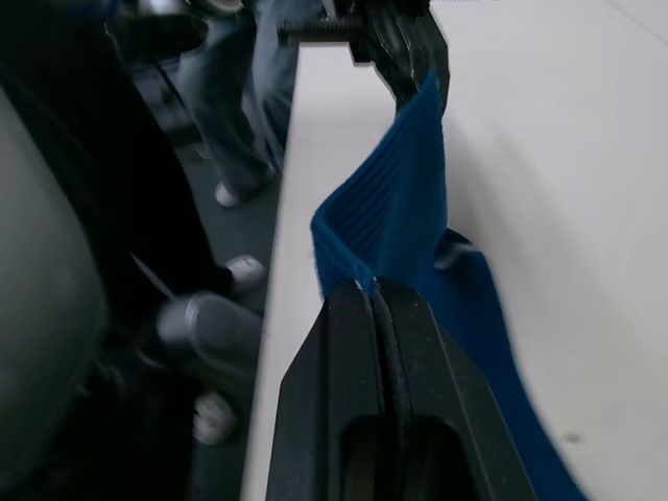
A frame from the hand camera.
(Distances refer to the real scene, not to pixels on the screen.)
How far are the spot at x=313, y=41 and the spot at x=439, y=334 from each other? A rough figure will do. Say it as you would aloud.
Twenty-one centimetres
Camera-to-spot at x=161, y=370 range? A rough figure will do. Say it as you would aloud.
Thirty-eight centimetres
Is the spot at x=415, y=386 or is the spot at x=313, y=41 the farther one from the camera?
The spot at x=313, y=41
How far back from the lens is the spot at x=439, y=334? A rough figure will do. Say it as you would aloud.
Seven centimetres
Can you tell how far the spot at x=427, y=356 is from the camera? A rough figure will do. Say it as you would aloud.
Six centimetres
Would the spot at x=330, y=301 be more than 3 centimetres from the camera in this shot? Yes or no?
Yes
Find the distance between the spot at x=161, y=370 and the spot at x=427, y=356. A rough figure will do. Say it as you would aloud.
Thirty-eight centimetres
